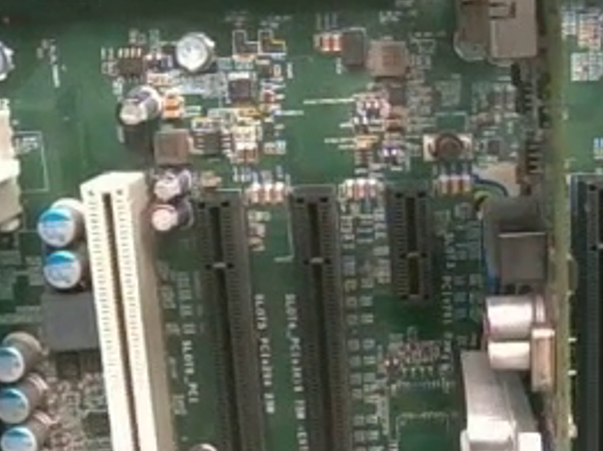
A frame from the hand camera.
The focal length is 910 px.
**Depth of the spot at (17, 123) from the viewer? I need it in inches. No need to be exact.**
8 inches or so.

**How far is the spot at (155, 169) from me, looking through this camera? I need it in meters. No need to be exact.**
Looks like 0.20 meters.

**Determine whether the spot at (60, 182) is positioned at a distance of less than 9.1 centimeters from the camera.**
no

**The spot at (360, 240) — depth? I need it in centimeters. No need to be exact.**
About 20 centimeters.

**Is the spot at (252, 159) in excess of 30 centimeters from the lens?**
no

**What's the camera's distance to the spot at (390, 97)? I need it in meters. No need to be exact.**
0.20 meters.

